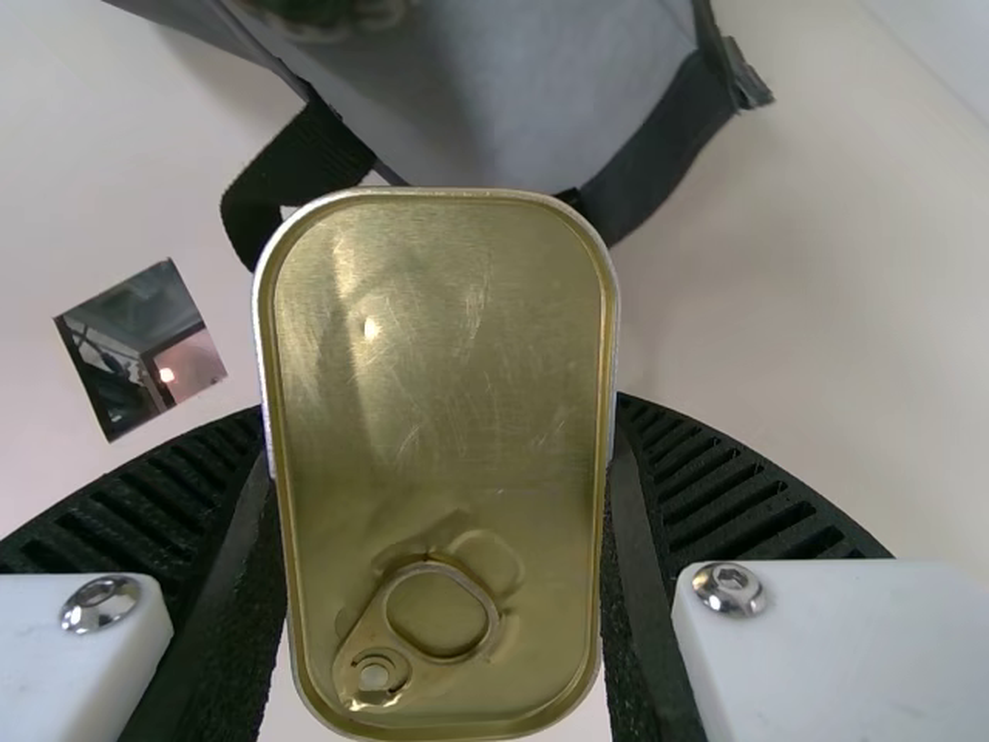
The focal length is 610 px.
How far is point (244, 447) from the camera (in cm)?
9.9
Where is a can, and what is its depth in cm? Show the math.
Location: (438, 325)
Edge pixels: (271, 465), (606, 465)
Apparent size = 606 - 271 = 335 px
Physical size ≈ 5.3 cm
Distance = focal length * physical size / apparent size = 610 * 5.3 / 335 = 9.7 cm
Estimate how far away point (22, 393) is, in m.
0.268
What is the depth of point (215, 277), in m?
0.283
